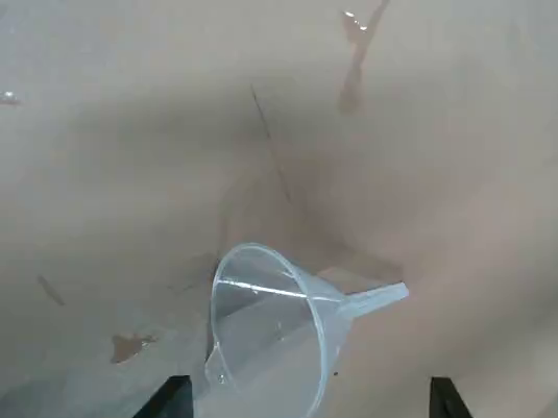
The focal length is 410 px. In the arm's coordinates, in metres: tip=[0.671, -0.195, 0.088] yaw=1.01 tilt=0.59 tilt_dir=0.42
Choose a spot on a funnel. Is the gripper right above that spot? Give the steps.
Funnel: at (282, 322)
Where the gripper would land: (243, 285)
Gap right in the picture ≈ 0.021 m
Gap up in the picture ≈ -0.033 m
Picture right, in the arm's axes = (cos(yaw), sin(yaw)) = (cos(1.01), sin(1.01)) = (0.532, 0.847)
Picture up, in the arm's axes = (-sin(yaw), cos(yaw)) = (-0.847, 0.532)
Move = gap right × picture right + gap up × picture up = 0.021 × (0.532, 0.847) + (-0.033) × (-0.847, 0.532) = (0.039, 0.000) m
Target = tip + move = (0.671, -0.195) + (0.039, 0.000) = (0.710, -0.195) m
Length of the move = √(0.039² + 0.000²) = 0.039 m
Lined up (within 0.02 m)? 0.039 ≥ 0.02, so no
